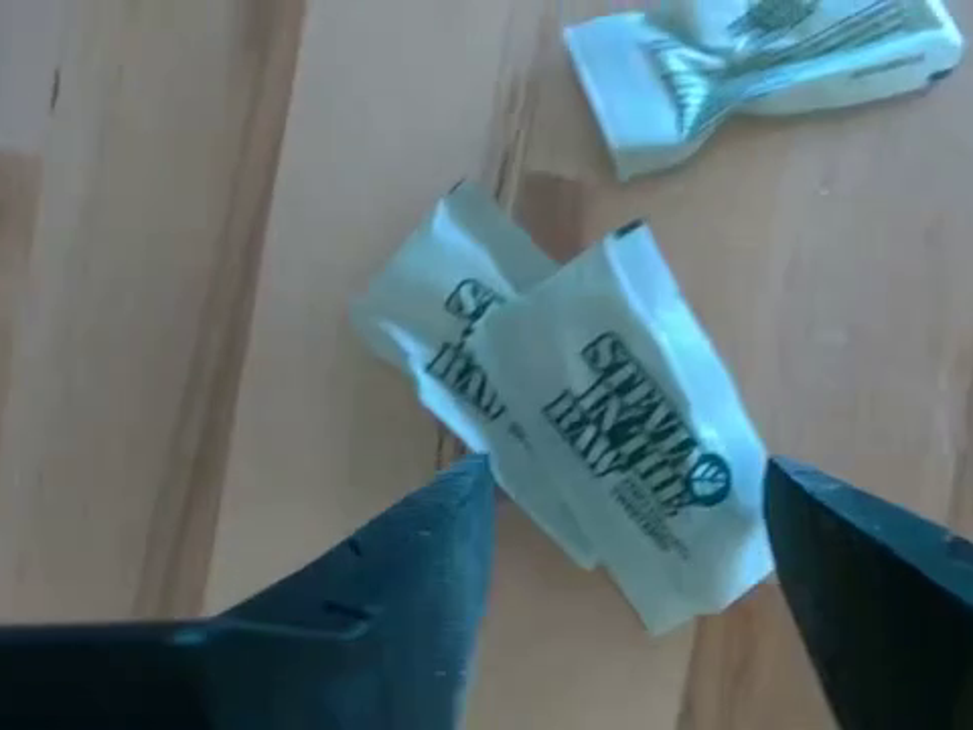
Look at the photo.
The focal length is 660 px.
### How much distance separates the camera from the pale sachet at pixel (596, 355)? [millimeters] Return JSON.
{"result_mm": 112}

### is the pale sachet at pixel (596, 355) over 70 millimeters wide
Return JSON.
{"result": false}

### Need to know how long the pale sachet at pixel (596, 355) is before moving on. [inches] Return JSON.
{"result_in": 2.5}

